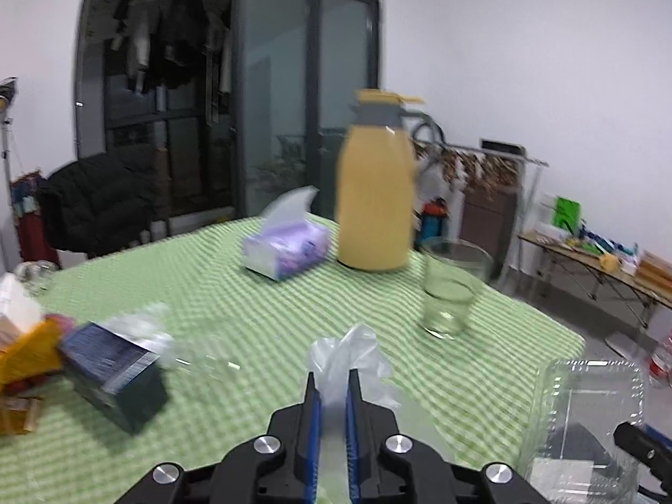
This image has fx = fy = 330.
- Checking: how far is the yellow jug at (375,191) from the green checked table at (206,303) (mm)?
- Close to 313mm.
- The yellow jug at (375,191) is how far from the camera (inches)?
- Approximately 19.7in.
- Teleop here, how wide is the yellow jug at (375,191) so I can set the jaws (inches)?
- 5.1in
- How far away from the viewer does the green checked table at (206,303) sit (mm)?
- It's roughly 455mm from the lens.
